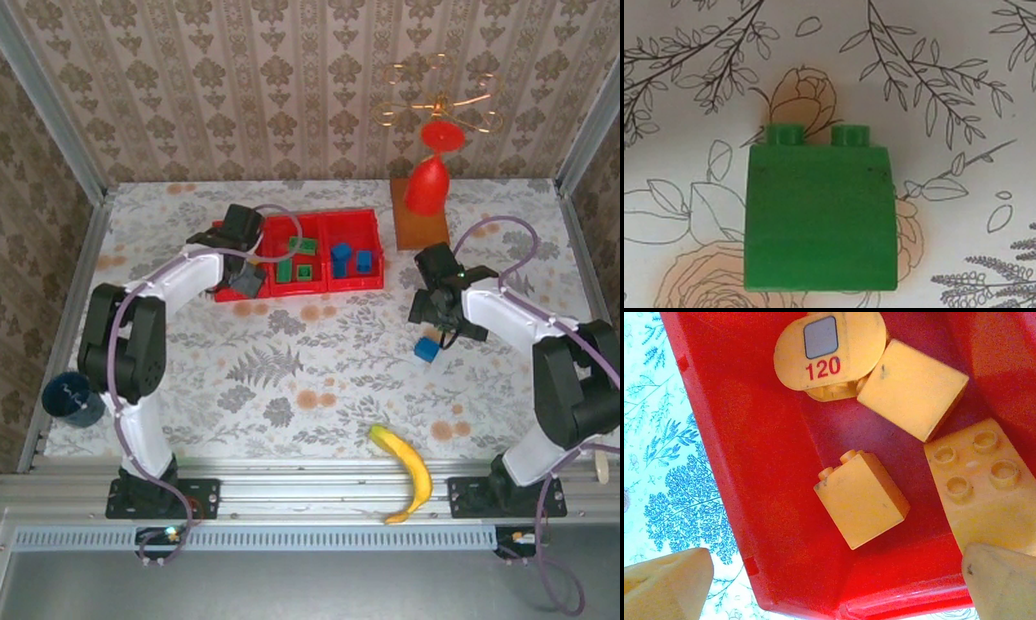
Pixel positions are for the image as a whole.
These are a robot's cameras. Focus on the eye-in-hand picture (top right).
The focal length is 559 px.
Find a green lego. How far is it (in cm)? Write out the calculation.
Pixel: (821, 219)
Opposite edges: (745, 205), (895, 205)
Apparent size = 895 - 745 = 150 px
Physical size ~ 3.2 cm
Distance from the camera = focal length * physical size / apparent size = 559 * 3.2 / 150 = 11.9 cm
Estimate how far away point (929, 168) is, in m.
0.145
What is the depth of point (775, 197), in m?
0.117
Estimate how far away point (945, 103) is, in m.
0.144
